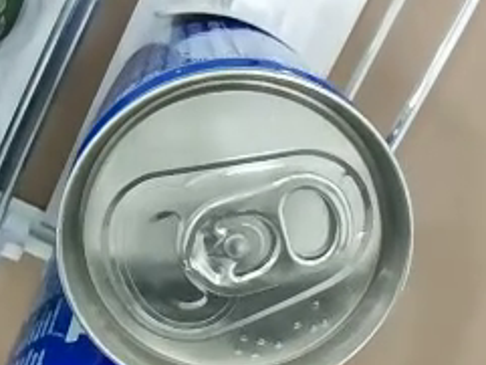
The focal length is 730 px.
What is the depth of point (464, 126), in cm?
23.9
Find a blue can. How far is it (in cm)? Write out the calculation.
Location: (234, 228)
Opposite edges: (84, 141), (390, 305)
Size in the image = sqrt((390 - 84)^2 + (305 - 141)^2) = 347 px
True size: about 5.1 cm
Depth = focal length * true size / size in the image = 730 * 5.1 / 347 = 10.7 cm
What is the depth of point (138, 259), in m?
0.103
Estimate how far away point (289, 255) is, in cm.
10.1
